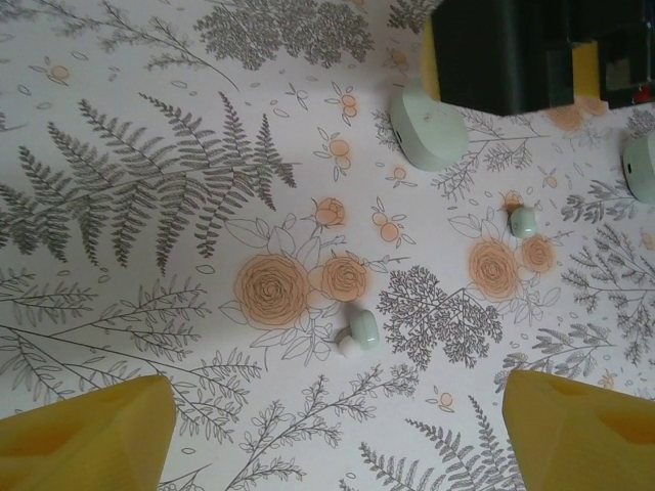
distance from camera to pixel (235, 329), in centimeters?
Approximately 20.1 cm
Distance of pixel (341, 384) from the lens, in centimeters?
Approximately 21.0 cm
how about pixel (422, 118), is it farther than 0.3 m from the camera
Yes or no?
No
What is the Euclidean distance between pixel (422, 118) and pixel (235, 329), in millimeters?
Approximately 166 mm
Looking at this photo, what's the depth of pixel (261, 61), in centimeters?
Approximately 25.0 cm
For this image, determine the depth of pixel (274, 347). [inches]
Approximately 8.1 in
